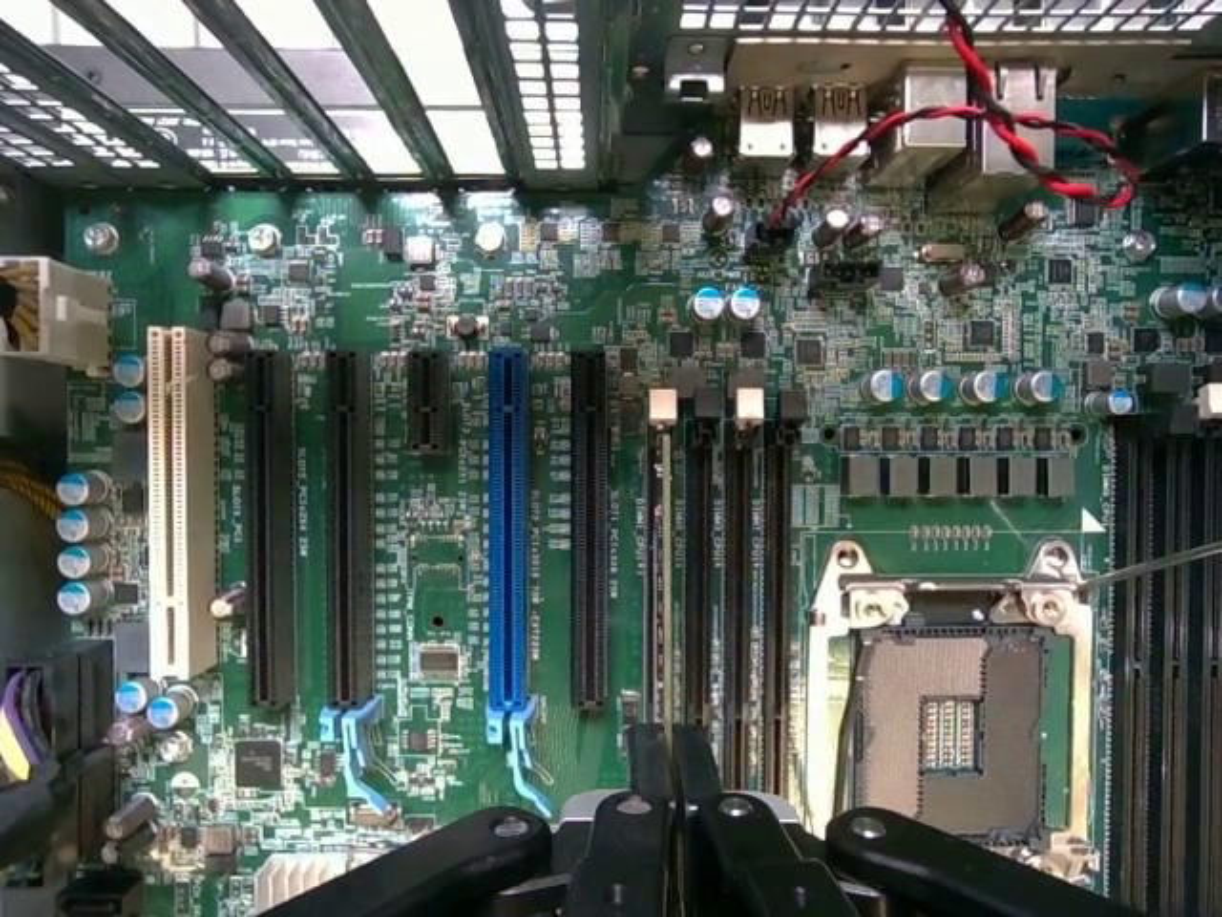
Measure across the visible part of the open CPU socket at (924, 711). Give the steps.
Physical size ≈ 7.7 cm
Edge pixels: (806, 711), (1091, 711)
Size in the image = 1091 - 806 = 285 px
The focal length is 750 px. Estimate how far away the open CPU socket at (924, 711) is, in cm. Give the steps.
Depth = focal length * physical size / size in the image = 750 * 7.7 / 285 = 20.3 cm
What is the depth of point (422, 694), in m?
0.197
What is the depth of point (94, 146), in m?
0.169
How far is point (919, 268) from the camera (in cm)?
19.8
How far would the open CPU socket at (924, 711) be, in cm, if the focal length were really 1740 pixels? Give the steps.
Depth = focal length * physical size / size in the image = 1740 * 7.7 / 285 = 47.0 cm
